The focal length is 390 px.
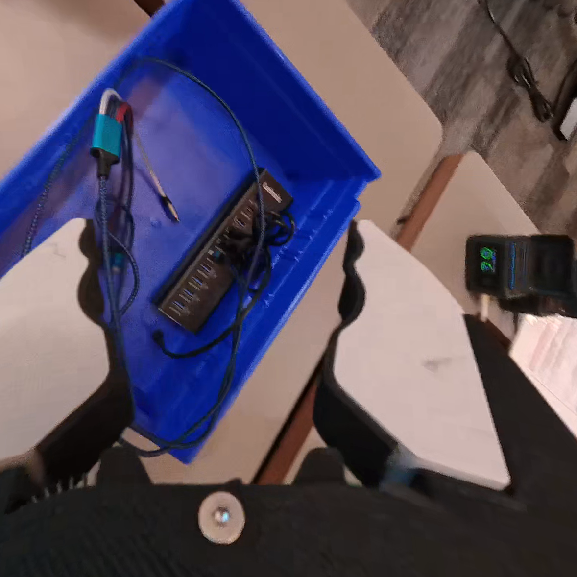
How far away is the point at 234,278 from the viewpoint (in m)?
0.368

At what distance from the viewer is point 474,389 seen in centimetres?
8.0

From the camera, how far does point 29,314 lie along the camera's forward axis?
7.8cm

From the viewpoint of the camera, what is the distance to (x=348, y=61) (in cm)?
43.4

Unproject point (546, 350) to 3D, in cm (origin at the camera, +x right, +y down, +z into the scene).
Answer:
(37.5, 8.4, 68.9)

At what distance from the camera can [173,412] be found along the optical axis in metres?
0.326

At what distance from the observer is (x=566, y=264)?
532mm

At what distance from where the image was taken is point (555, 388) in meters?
0.715

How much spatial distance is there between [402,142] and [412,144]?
1.7 centimetres

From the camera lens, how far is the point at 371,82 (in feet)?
1.497

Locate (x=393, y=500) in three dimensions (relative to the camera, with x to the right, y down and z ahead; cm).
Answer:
(1.3, 2.7, 6.0)

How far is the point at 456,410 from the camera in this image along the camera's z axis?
0.076 metres

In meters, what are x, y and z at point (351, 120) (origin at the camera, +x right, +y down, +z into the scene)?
(0.068, -0.195, 0.450)
